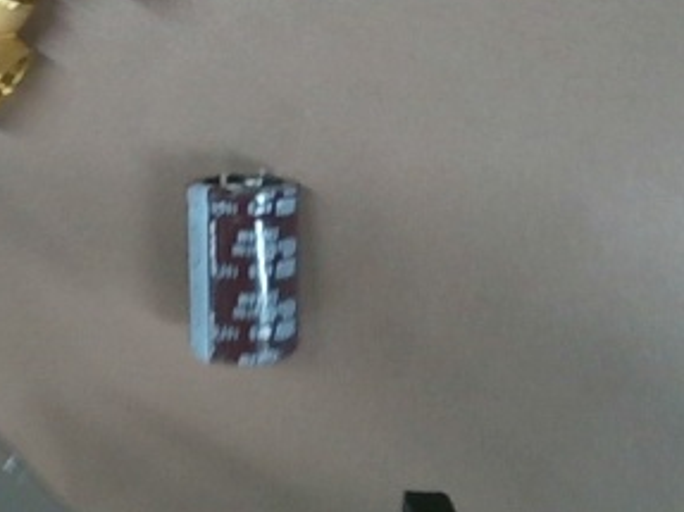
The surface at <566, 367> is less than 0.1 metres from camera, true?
Nope.
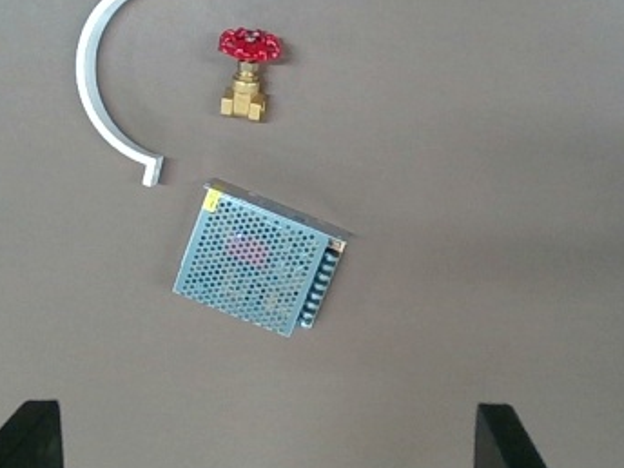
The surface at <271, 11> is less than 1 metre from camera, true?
Yep.
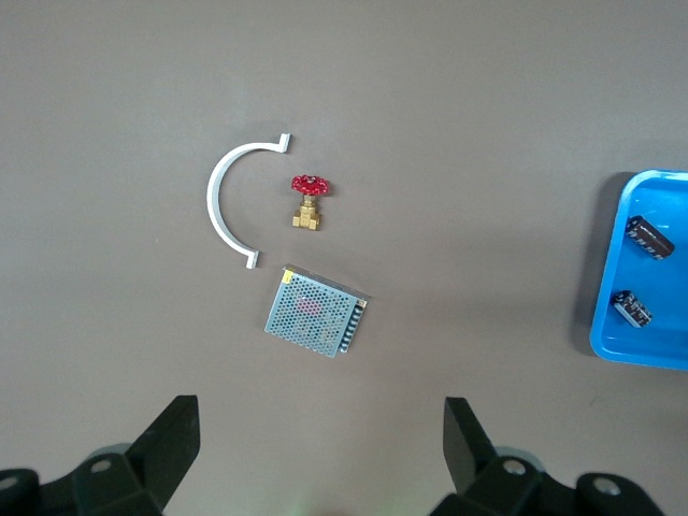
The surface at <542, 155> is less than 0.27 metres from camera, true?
Nope.
